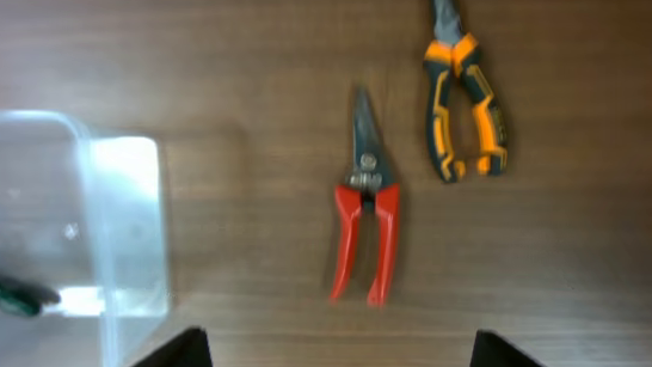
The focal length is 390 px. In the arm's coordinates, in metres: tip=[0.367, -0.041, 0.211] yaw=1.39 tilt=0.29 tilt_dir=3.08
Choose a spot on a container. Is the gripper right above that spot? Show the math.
Container: pixel (65, 228)
Spot straight below the gripper: (352, 212)
Gap right in the picture: about -0.256 m
Gap up in the picture: about -0.020 m
Picture right, in the arm's axes = (cos(yaw), sin(yaw)) = (cos(1.39), sin(1.39)) = (0.180, 0.984)
Picture up, in the arm's axes = (-sin(yaw), cos(yaw)) = (-0.984, 0.180)
Move = gap right * picture right + gap up * picture up = -0.256 * (0.180, 0.984) + (-0.020) * (-0.984, 0.180) = (-0.026, -0.256) m
Goal = tip + move = (0.367, -0.041) + (-0.026, -0.256) = (0.341, -0.297) m
Distance to move = sqrt((-0.026)^2 + (-0.256)^2) = 0.257 m
Lined up (within 0.02 m)? 0.257 >= 0.02, so no
